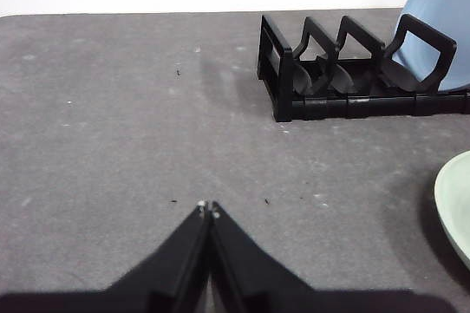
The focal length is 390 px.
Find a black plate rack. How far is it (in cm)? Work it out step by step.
Pixel: (328, 87)
Edge pixels: (257, 68), (449, 67)
Apparent size = √((449 - 257)² + (68 - 67)²) = 192 px
Real size ≈ 20.4 cm
Depth = focal length × real size / apparent size = 390 × 20.4 / 192 = 41.4 cm
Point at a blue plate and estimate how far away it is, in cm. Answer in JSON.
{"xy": [443, 0], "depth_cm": 47.1}
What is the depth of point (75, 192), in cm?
31.5
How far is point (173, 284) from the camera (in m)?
0.080
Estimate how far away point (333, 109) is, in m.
0.408
